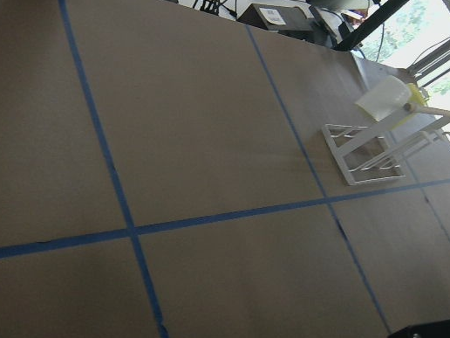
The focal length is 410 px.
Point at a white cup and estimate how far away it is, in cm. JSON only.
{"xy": [390, 93], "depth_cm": 73.9}
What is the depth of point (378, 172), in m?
0.882
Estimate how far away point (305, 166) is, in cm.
72.5
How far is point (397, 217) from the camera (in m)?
0.838
